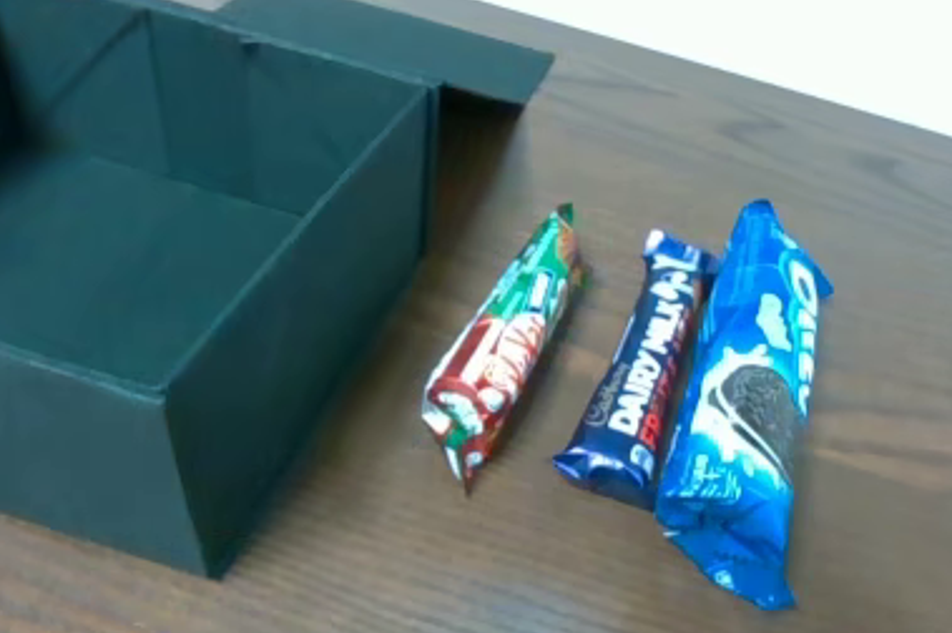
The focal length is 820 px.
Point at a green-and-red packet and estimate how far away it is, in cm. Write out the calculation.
Location: (486, 367)
Opposite edges: (473, 322), (539, 357)
Apparent size = sqrt((539 - 473)^2 + (357 - 322)^2) = 75 px
Physical size: about 2.7 cm
Depth = focal length * physical size / apparent size = 820 * 2.7 / 75 = 29.5 cm
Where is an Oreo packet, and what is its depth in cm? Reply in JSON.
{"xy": [727, 496], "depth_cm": 24.7}
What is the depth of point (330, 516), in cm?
26.5
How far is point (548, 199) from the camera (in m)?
0.41
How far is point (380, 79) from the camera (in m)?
0.31
